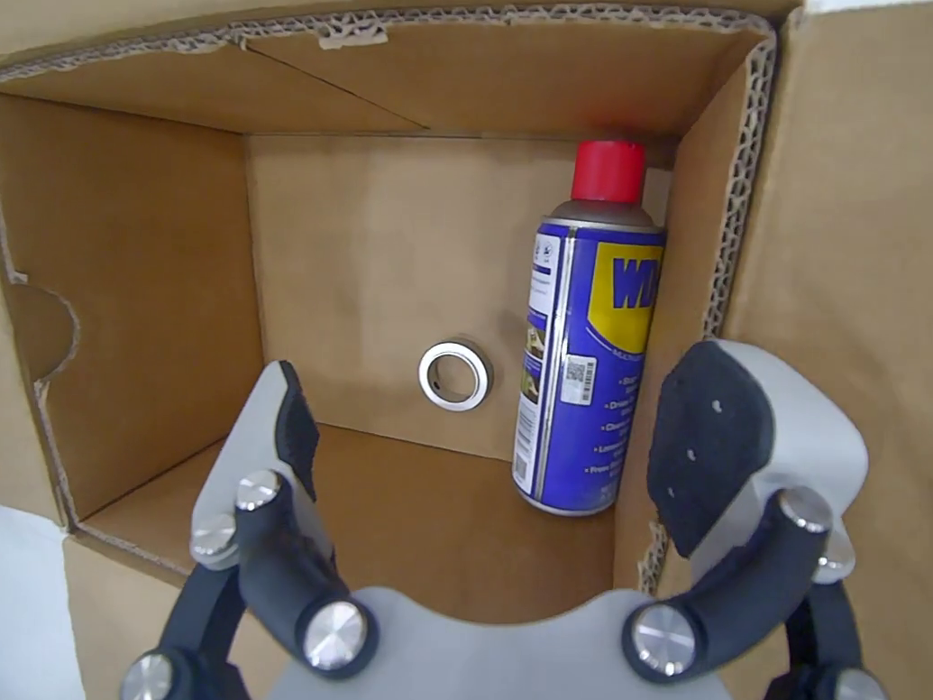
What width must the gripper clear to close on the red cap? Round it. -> 3 cm.
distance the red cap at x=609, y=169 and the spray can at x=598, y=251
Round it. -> 4 cm.
